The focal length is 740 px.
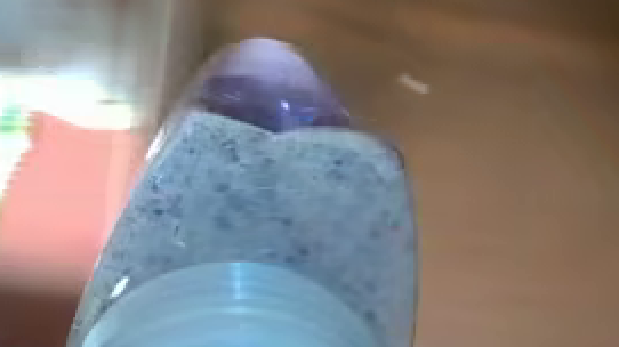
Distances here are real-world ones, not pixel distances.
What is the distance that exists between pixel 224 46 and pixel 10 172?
0.392 feet

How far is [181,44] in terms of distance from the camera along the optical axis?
0.319m

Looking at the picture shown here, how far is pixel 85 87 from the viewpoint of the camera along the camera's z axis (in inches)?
9.90

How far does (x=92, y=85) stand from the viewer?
25.4 cm

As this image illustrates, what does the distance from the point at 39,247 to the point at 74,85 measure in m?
0.126

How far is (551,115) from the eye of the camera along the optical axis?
0.347m

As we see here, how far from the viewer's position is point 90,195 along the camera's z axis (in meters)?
0.343

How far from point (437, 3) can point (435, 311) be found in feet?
0.464

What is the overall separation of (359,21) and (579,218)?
0.132 m

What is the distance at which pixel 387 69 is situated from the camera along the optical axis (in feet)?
1.146

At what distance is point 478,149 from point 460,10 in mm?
65

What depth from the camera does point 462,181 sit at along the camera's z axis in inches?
13.57

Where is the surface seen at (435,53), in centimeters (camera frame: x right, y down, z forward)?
(5.7, -5.6, 35.0)

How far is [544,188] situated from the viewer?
0.344 metres

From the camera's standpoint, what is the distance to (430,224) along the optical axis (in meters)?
0.343

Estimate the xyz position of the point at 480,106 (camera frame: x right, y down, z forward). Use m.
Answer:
(0.077, -0.031, 0.348)

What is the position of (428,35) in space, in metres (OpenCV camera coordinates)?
(0.054, -0.064, 0.351)
